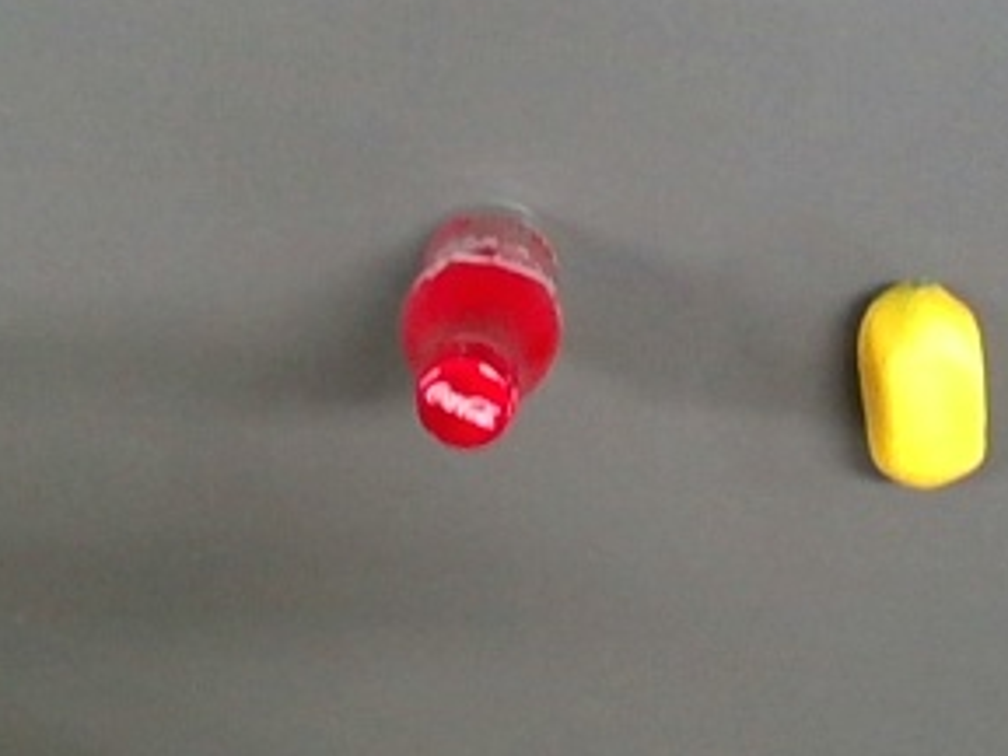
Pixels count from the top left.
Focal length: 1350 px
Q: The lemon width? Report lengths in centimetres. Number only.
A: 4.8
Q: What would the lemon measure tip to tip? Report lengths in centimetres. Number only.
A: 7.8
Q: What's the range from the camera to the lemon? Report lengths in centimetres. Number only.
A: 50.6
